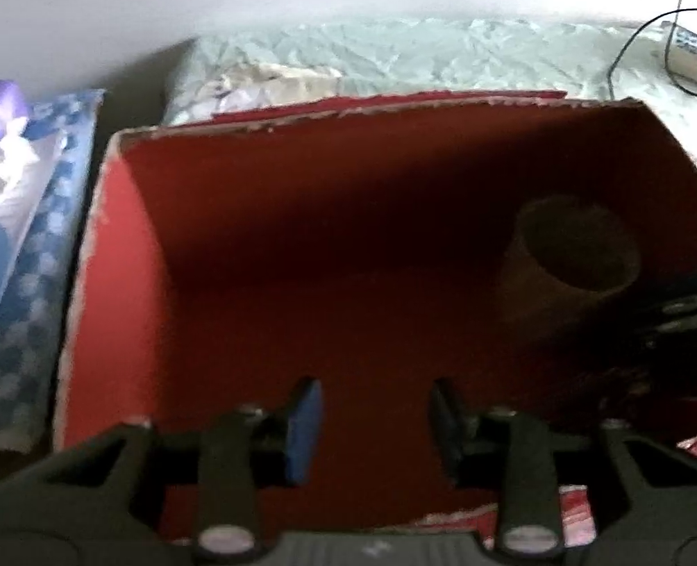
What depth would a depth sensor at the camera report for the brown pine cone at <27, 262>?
Not in view
